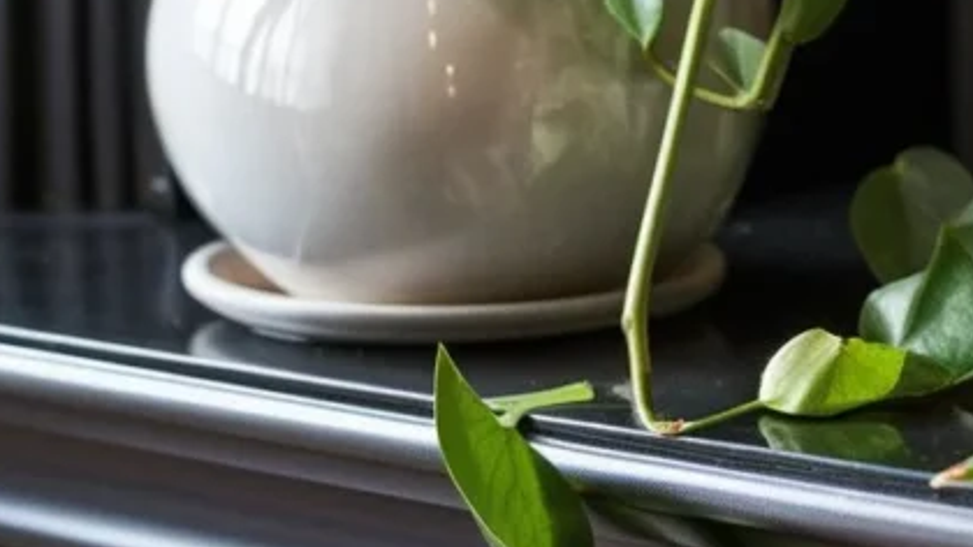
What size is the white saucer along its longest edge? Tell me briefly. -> Looks like 15.9cm.
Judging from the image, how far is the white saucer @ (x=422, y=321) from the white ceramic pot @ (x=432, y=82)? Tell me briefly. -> The distance is about 7.2cm.
